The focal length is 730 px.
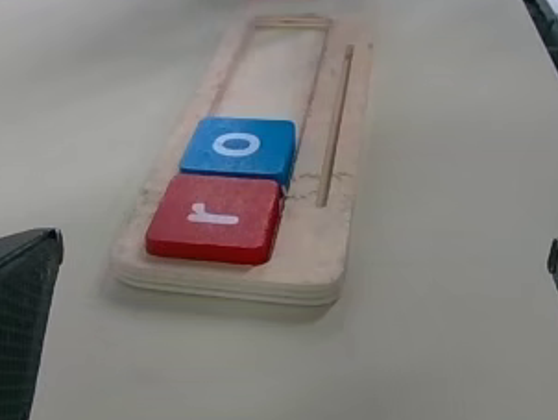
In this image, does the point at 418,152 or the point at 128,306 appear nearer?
the point at 128,306

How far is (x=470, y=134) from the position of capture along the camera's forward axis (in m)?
0.240

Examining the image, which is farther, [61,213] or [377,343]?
[61,213]

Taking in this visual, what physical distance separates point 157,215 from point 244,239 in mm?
26

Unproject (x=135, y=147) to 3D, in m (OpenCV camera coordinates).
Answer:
(-0.048, -0.021, 0.243)

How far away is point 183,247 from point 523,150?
116 millimetres

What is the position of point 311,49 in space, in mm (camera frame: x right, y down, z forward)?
(13, -63, 287)

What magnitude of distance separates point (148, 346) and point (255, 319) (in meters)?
0.027

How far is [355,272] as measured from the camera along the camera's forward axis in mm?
189

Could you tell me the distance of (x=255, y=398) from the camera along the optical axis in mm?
156

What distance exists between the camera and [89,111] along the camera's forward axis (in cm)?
26.3

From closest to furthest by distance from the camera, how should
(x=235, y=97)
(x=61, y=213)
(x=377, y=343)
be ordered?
(x=377, y=343) → (x=61, y=213) → (x=235, y=97)

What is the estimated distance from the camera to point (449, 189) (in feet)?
0.710

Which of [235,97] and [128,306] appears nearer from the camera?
[128,306]

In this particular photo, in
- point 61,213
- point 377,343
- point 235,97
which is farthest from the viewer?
point 235,97

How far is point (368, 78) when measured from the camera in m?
0.261

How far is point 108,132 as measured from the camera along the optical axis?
25.1 cm

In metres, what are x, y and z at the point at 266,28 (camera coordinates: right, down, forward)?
(-0.005, -0.077, 0.307)

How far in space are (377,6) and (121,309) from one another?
207 mm

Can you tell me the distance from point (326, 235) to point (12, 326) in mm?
116

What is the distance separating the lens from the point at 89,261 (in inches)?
7.74

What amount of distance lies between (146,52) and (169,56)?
1.0 centimetres

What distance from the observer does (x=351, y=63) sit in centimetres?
26.9
